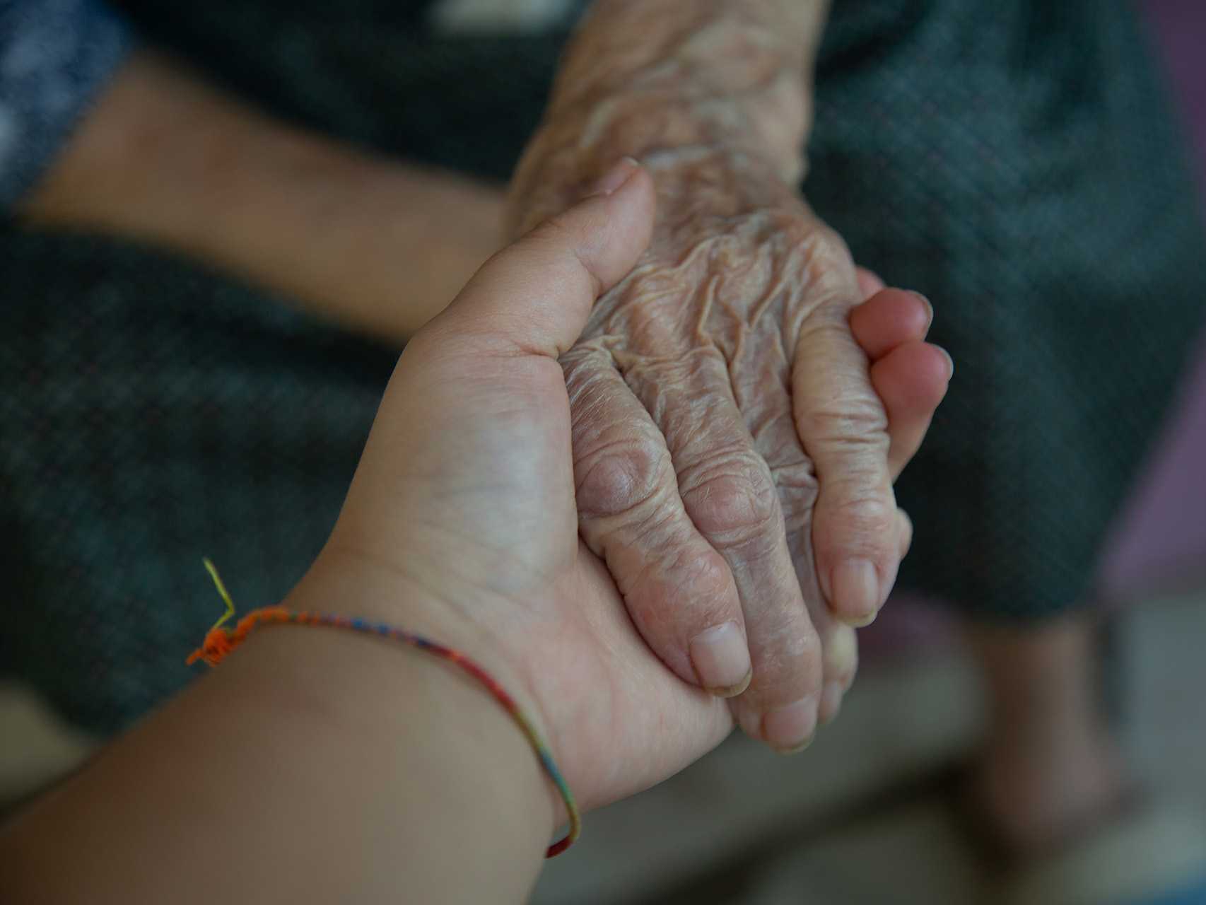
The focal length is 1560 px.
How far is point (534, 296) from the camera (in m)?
0.278
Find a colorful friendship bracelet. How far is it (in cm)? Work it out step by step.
Location: (457, 657)
Opposite edges: (203, 565), (578, 809)
Span in pixels = √((578 − 203)² + (809 − 565)²) = 447 px
Actual span ≈ 7.2 cm
Depth = focal length × actual span ÷ span in pixels = 1560 × 7.2 ÷ 447 = 25.1 cm
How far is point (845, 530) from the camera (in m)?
0.285
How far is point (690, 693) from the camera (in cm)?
28.2
